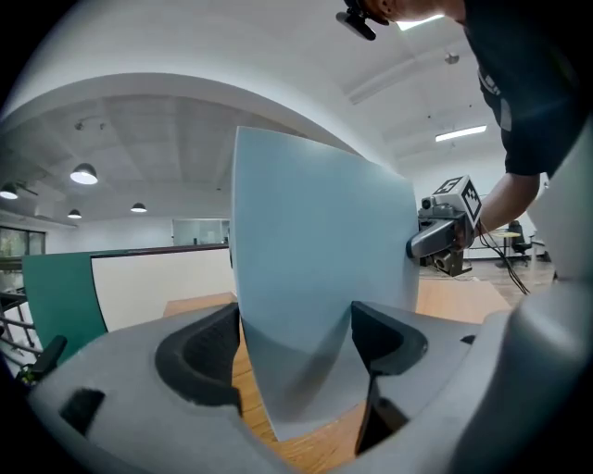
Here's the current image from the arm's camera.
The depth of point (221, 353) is 5.6 centimetres.
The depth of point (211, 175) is 440.1 centimetres.
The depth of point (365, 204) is 11.9 centimetres.
